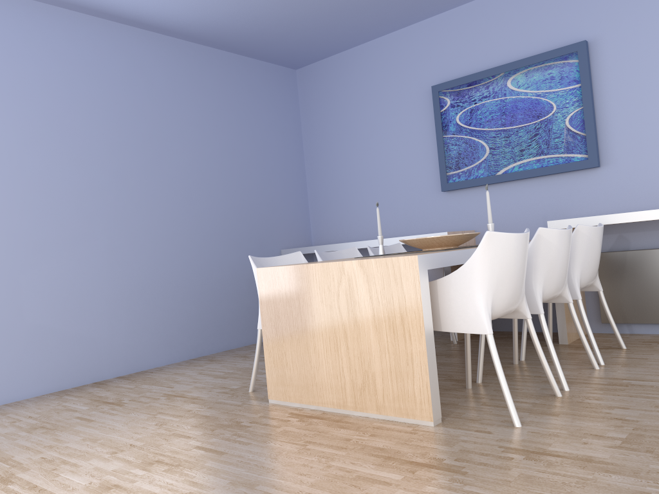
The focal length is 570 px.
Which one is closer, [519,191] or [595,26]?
[595,26]

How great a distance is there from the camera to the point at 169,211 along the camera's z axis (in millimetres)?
4648

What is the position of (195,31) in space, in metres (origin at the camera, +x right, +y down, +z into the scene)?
(-1.11, -1.79, 4.72)

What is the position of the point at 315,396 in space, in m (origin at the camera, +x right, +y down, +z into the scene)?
(-0.07, 0.74, 2.81)

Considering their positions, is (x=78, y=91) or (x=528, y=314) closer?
(x=528, y=314)

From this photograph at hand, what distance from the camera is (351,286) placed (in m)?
2.62

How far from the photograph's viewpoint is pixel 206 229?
4911 mm

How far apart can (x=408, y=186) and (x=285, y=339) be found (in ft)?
8.55

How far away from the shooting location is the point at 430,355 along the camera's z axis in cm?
240

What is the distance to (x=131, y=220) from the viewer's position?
438 centimetres

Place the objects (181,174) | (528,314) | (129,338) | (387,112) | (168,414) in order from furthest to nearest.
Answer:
(387,112) > (181,174) > (129,338) > (168,414) > (528,314)

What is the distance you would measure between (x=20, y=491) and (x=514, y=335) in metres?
2.59

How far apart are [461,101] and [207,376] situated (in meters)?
2.93

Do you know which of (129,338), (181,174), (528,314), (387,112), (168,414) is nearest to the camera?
(528,314)

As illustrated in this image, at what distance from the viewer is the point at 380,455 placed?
2.11 metres

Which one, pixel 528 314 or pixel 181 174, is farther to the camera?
pixel 181 174

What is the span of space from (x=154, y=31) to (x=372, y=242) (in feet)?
8.17

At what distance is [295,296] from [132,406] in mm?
1209

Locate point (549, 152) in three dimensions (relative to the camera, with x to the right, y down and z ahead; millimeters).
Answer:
(1637, -700, 4239)

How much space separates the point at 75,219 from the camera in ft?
13.3

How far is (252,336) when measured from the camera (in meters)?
5.21

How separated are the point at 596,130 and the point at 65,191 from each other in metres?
3.80

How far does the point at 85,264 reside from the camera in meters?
4.08
